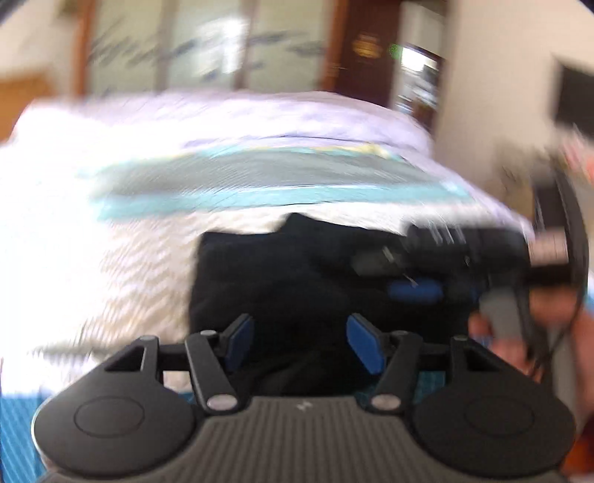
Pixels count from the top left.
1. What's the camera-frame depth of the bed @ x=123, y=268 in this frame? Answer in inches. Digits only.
11.8
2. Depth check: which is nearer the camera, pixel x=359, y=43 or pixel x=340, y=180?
pixel x=340, y=180
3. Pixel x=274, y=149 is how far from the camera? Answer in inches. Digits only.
30.6
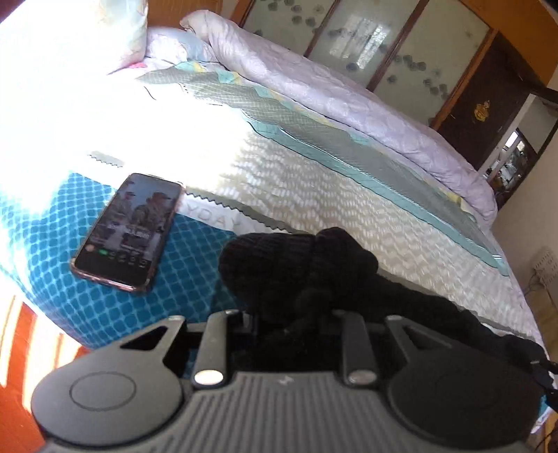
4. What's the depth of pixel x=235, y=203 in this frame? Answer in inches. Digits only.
12.3
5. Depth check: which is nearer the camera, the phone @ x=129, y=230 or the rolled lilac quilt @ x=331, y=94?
phone
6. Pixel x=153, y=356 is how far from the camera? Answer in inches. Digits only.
2.5
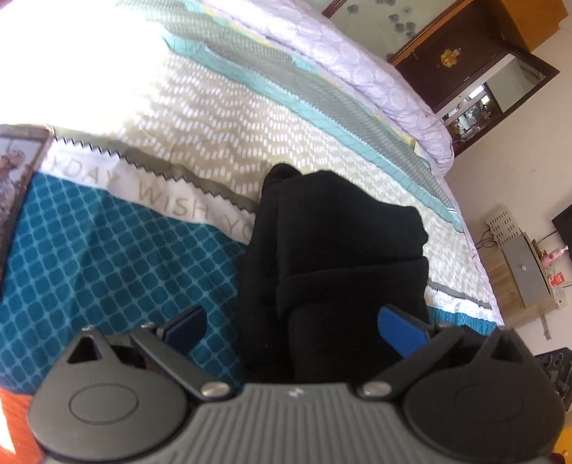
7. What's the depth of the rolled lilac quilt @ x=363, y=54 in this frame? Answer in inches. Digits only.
36.9
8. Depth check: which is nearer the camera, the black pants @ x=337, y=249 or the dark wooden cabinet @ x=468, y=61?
black pants
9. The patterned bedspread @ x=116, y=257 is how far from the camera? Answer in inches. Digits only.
6.1
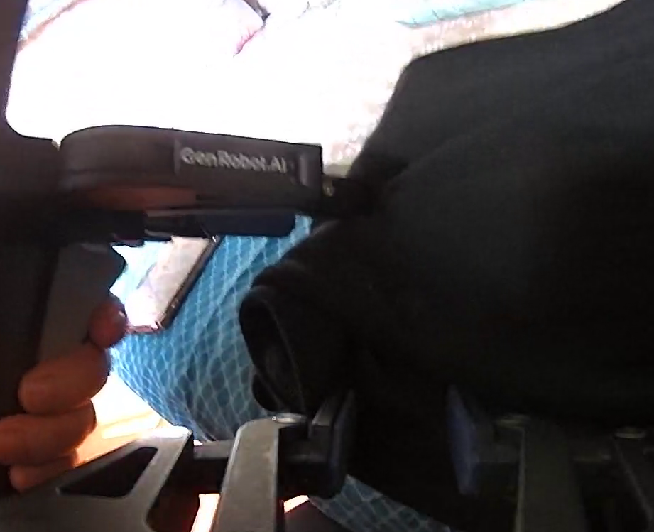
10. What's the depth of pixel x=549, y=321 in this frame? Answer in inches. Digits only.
4.9
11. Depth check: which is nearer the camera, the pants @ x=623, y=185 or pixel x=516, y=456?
pixel x=516, y=456
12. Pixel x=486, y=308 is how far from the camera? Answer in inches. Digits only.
5.2
